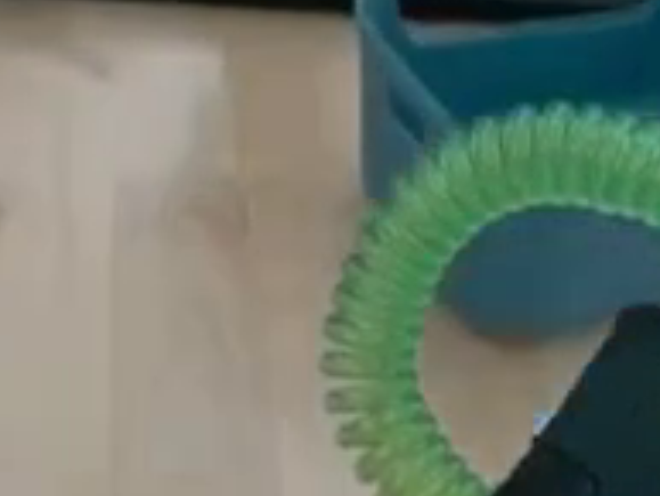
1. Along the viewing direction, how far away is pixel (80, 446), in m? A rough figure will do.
~0.35 m
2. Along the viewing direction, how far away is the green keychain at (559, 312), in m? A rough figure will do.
~0.39 m
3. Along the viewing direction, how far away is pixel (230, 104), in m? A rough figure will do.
~0.49 m
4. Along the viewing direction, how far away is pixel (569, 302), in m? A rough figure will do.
~0.39 m
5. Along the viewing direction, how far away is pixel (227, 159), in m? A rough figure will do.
~0.46 m
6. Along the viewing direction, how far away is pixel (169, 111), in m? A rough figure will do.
~0.48 m
